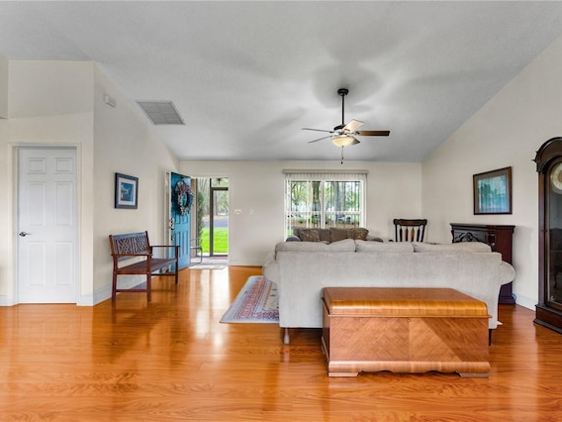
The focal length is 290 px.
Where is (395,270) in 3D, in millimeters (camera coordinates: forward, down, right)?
(2423, 510, 977)

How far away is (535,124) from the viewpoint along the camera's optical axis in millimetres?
3454

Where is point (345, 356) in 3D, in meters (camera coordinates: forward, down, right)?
(2.00, 1.02, 0.46)

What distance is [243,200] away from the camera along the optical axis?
6.59m

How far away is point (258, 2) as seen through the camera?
2701mm

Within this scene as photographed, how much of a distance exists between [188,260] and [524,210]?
5.93 m

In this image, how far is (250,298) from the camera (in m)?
3.91

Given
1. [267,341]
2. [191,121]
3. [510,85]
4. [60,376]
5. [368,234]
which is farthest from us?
[368,234]

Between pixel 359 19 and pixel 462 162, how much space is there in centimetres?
341

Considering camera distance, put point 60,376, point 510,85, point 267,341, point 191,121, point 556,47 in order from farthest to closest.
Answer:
1. point 191,121
2. point 510,85
3. point 556,47
4. point 267,341
5. point 60,376

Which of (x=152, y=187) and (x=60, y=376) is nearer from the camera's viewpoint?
(x=60, y=376)

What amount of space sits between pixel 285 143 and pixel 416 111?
7.77 ft

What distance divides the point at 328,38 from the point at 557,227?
121 inches

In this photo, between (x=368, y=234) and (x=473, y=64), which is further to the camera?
(x=368, y=234)

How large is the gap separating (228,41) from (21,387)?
3444 mm

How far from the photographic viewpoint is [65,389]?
6.30 ft

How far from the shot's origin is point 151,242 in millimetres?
5258

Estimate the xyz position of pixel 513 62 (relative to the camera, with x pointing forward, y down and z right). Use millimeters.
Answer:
(3468, -1829, 2874)

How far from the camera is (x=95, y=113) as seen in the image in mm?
3715

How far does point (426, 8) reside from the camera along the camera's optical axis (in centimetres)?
269

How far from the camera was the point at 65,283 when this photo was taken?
377cm

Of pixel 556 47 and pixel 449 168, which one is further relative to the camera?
pixel 449 168

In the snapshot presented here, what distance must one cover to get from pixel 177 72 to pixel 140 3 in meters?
0.99
